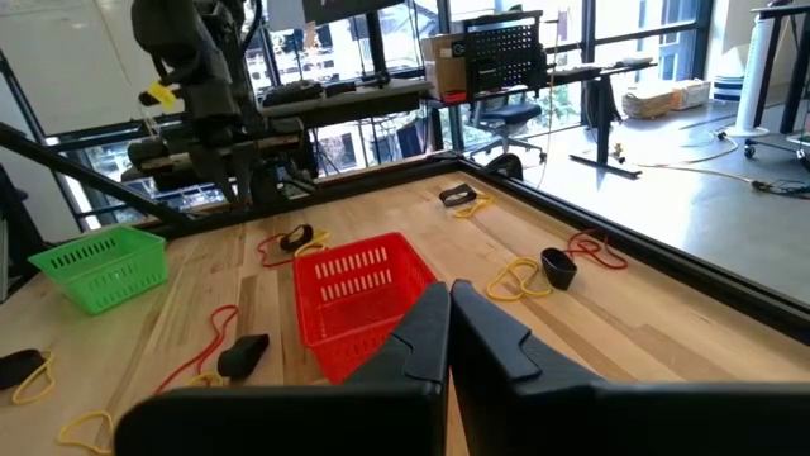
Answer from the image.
The side of the gripper that the red basket at (355, 294) is on is the left.
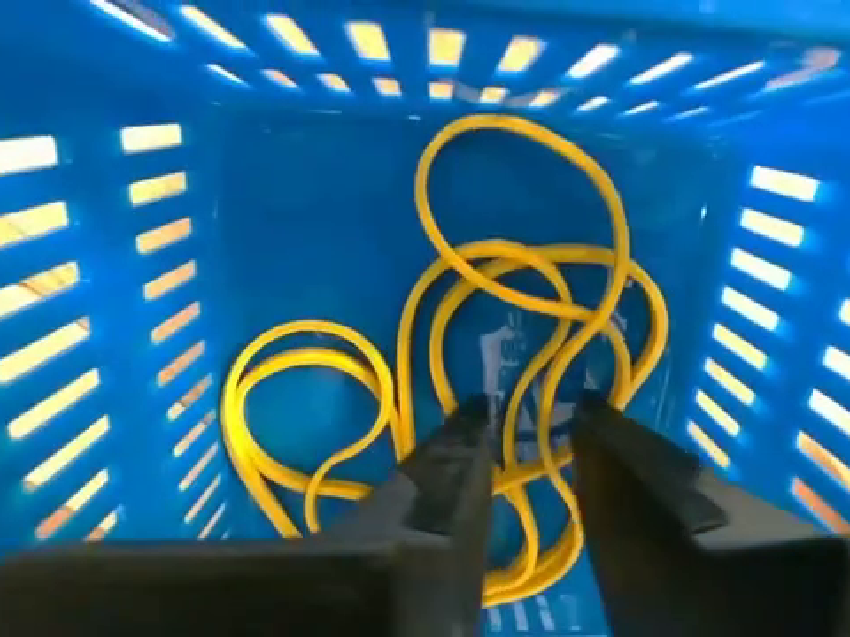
The side of the gripper that the blue basket at (66, 266) is on is the left.
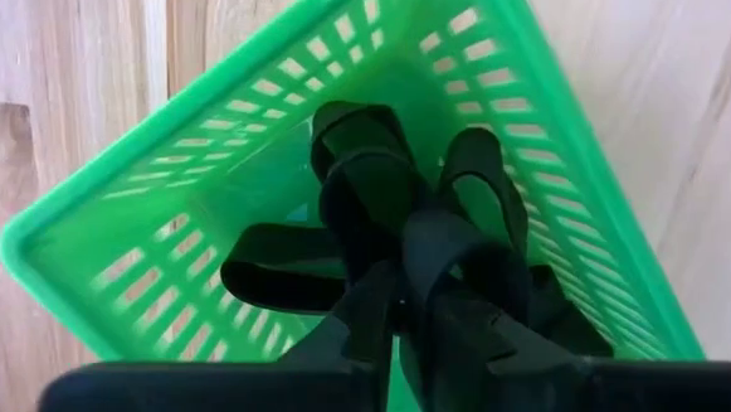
The side of the gripper that the green basket at (115, 232) is on is the left.
